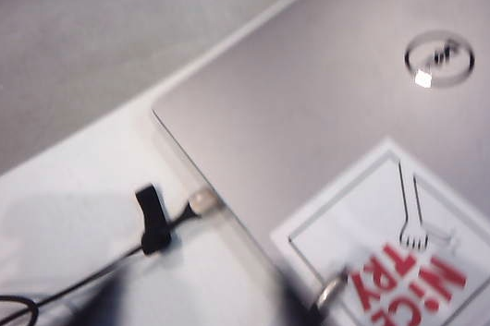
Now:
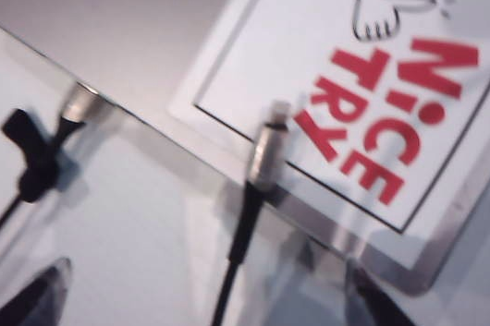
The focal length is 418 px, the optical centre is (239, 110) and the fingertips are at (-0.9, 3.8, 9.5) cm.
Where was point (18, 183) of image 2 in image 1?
[140, 238]
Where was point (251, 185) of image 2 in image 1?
[317, 308]
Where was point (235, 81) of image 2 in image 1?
[319, 236]
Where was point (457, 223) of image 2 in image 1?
out of view
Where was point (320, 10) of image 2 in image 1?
[383, 216]
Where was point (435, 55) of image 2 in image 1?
[442, 272]
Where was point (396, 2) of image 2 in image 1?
[428, 231]
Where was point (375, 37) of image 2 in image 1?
[411, 246]
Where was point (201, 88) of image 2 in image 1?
[295, 230]
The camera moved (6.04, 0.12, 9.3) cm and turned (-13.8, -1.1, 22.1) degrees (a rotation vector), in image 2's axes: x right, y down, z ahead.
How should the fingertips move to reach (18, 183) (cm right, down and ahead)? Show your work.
Match in image 1: (140, 238)
Lens distortion: small
Without the rotation = (140, 238) rotated by (13.8, 1.1, -22.1) degrees = (187, 160)
Shift in x = 187 - 18 = 169 px
Pixels from centre = 187 - 239 = -52 px
Depth = (focal length · move right - pixels from centre · move ahead) / shift = (418 · 6.04 - (-52) · 9.3) / 169 = (2524.72 - (-483.6)) / 169 = 3008.32 / 169 = 17.8 cm
Right of the camera = (x - centre x) · depth / focal length = (18 - 239) · 17.8 / 418 = -9.4 cm
Down from the camera = (y - centre y) · depth / focal length = (183 - 110) · 17.8 / 418 = 3.1 cm
From the fingertips = (right, down, depth) - fingertips = (-9.4, 3.1, 17.8) - (-0.9, 3.8, 9.5) = (-8.5, -0.7, 8.3) cm
Would closing now pinch that exact spot? no
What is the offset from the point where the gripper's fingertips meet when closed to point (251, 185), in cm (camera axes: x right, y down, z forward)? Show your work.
Match in image 1: (317, 308)
Lens distortion: small
Without the rotation = (317, 308) rotated by (13.8, 1.1, -22.1) degrees = (366, 157)
Shift in x = 366 - 251 = 115 px
Pixels from centre = 366 - 239 = 127 px
Depth = (focal length · move right - pixels from centre · move ahead) / shift = (418 · 6.04 - 127 · 9.3) / 115 = (2524.72 - 1181.1) / 115 = 1343.62 / 115 = 11.7 cm
Right of the camera = (x - centre x) · depth / focal length = (251 - 239) · 11.7 / 418 = 0.3 cm
Down from the camera = (y - centre y) · depth / focal length = (185 - 110) · 11.7 / 418 = 2.1 cm
From the fingertips = (right, down, depth) - fingertips = (0.3, 2.1, 11.7) - (-0.9, 3.8, 9.5) = (1.2, -1.7, 2.2) cm
Would closing now pinch that exact spot? no
